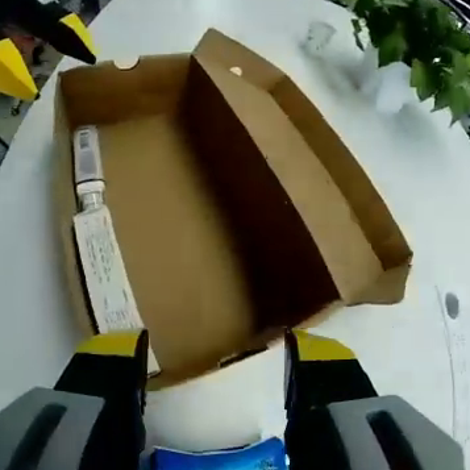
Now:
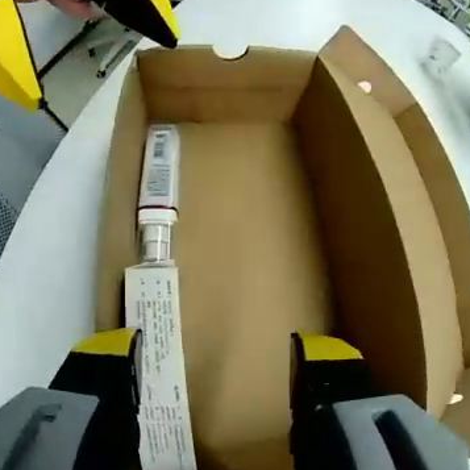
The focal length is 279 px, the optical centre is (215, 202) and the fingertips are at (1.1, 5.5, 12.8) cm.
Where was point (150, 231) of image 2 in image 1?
[87, 197]
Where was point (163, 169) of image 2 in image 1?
[90, 154]
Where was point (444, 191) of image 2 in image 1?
[321, 138]
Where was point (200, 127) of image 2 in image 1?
[111, 124]
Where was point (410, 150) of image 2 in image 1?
[285, 114]
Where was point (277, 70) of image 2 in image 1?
[162, 71]
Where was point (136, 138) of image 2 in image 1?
[66, 138]
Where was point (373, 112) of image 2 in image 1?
[244, 90]
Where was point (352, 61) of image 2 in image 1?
[221, 54]
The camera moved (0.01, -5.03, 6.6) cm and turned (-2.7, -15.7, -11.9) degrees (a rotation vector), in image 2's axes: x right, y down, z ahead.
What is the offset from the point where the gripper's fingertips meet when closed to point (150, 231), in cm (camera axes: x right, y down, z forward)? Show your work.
Match in image 1: (87, 197)
Lens distortion: large, but it mostly cancels out here
Without the rotation = (87, 197) rotated by (2.7, 15.7, 11.9) degrees = (175, 168)
Parallax in y = 168 - 231 = -63 px
Pixels from centre = 168 - 202 = -34 px
Depth = (focal length * move down - pixels from centre * move ahead) / parallax = (279 * (-5.03) - (-34) * 6.6) / (-63) = (-1403.37 - (-224.4)) / (-63) = -1178.97 / (-63) = 18.7 cm
Right of the camera = (x - centre x) * depth / focal length = (150 - 215) * 18.7 / 279 = -4.4 cm
Down from the camera = (y - centre y) * depth / focal length = (231 - 202) * 18.7 / 279 = 1.9 cm
Offset = (right, down, depth) - fingertips = (-4.4, 1.9, 18.7) - (1.1, 5.5, 12.8) = (-5.5, -3.6, 5.9) cm
Would the fingertips close on that exact spot? no
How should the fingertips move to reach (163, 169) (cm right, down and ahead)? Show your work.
Match in image 1: (90, 154)
Lens distortion: too large to triangulate
Depth ≈ 20.2 cm
Right of the camera = (x - centre x) * depth / focal length = (163 - 215) * 20.2 / 279 = -3.8 cm
Down from the camera = (y - centre y) * depth / focal length = (169 - 202) * 20.2 / 279 = -2.4 cm
Offset = (right, down, depth) - fingertips = (-3.8, -2.4, 20.2) - (1.1, 5.5, 12.8) = (-4.9, -7.9, 7.4) cm
Would the fingertips close on that exact spot? no
